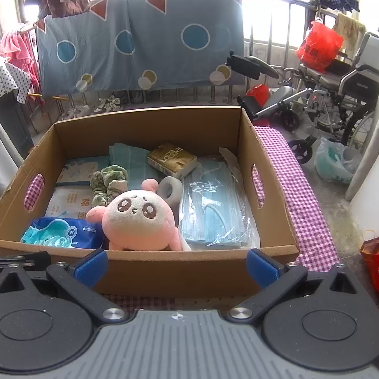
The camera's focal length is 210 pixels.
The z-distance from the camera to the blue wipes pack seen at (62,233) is 11 inches.
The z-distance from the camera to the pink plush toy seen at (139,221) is 10 inches.
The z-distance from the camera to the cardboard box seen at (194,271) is 7 inches.
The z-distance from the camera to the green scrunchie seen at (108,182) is 12 inches.
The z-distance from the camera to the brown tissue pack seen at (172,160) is 14 inches.
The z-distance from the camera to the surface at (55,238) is 10 inches.
